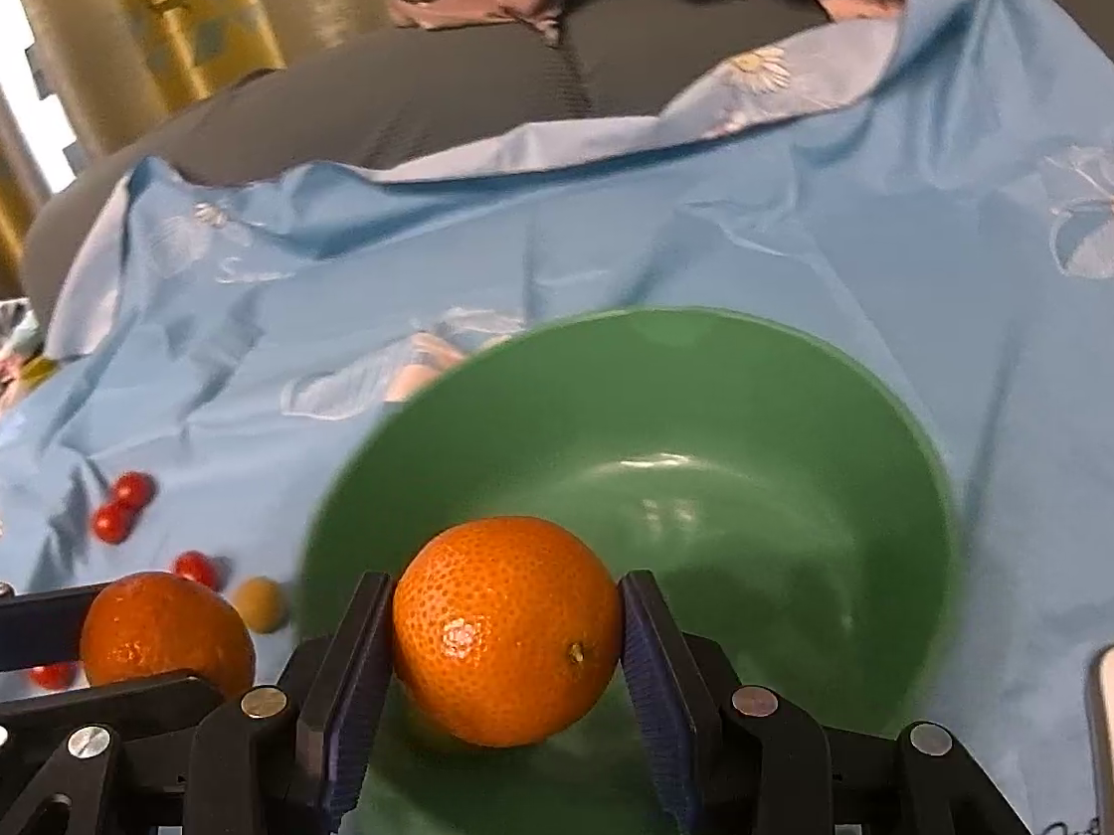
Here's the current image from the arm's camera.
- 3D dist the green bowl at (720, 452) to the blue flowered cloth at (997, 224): 36 cm
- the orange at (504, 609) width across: 4 cm
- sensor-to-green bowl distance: 25 cm
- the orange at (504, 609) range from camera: 10 cm
